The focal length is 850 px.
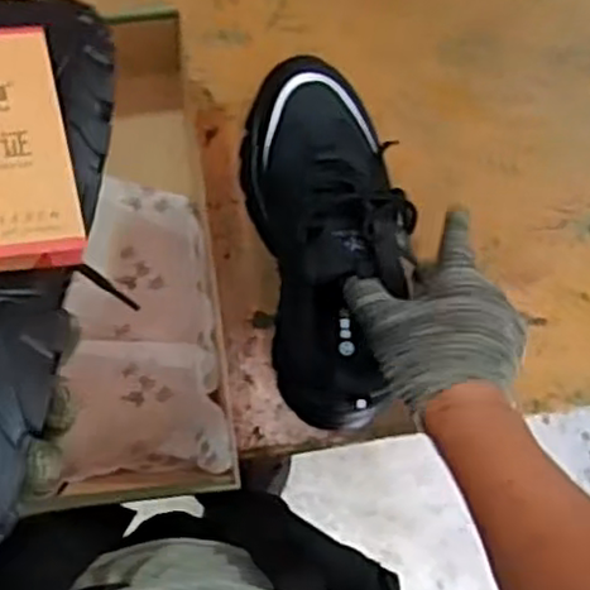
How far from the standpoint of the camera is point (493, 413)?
19.92 inches

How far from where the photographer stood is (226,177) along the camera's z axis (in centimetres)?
69.5

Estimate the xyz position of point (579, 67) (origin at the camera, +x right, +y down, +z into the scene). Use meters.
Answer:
(0.240, -0.191, 0.747)

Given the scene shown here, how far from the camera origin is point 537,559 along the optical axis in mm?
450

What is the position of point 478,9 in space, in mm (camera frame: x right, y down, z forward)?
(153, -238, 739)

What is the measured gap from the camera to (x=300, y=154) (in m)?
0.626

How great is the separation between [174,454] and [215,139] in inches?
10.10

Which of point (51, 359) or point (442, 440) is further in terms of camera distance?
point (442, 440)

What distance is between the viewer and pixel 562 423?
62.67 inches

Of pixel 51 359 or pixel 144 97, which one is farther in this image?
pixel 144 97

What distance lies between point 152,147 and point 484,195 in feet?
0.909

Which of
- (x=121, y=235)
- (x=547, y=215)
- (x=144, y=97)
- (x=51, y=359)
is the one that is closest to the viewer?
(x=51, y=359)

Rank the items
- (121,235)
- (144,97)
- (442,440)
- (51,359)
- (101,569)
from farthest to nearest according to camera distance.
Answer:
(121,235)
(144,97)
(442,440)
(101,569)
(51,359)

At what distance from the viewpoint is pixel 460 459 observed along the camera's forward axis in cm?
51.9

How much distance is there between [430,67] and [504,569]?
42.2 cm

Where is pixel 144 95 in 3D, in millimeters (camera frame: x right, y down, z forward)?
(-108, -142, 612)

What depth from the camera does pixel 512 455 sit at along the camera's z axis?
1.591ft

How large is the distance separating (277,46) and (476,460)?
1.284 ft

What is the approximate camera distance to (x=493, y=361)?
22.14 inches

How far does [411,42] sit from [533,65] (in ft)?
0.353

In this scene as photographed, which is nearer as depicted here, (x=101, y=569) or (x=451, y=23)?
(x=101, y=569)

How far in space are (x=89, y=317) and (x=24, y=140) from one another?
0.336 meters

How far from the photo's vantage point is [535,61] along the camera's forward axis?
2.437 ft
